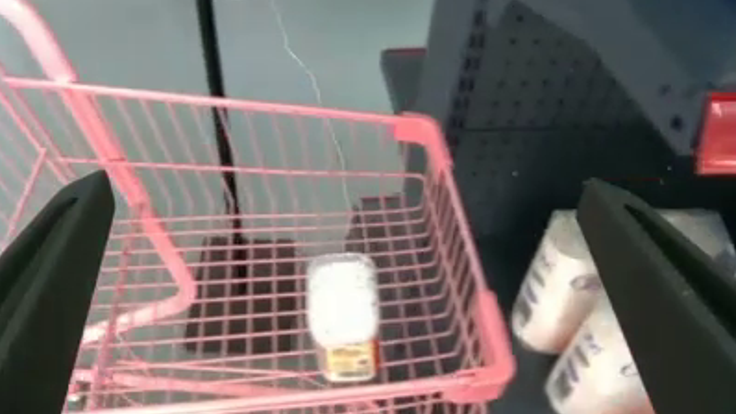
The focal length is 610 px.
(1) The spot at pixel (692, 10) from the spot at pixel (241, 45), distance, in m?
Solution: 1.761 meters.
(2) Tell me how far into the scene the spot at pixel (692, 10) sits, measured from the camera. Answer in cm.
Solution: 35.8 centimeters.
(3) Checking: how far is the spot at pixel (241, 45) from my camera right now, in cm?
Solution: 196.4 centimeters.
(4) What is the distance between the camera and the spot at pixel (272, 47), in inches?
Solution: 77.5 inches.
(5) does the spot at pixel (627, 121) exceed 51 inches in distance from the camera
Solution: No.
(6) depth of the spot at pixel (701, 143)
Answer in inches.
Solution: 12.3 inches.
